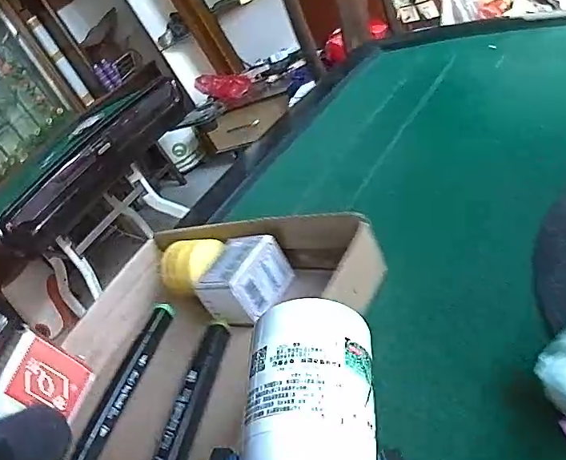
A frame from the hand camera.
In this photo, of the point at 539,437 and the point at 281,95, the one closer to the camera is the point at 539,437.
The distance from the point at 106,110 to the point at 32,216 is 0.71 m.
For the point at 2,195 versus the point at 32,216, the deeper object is the point at 2,195.
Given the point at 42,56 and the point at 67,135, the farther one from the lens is the point at 42,56.
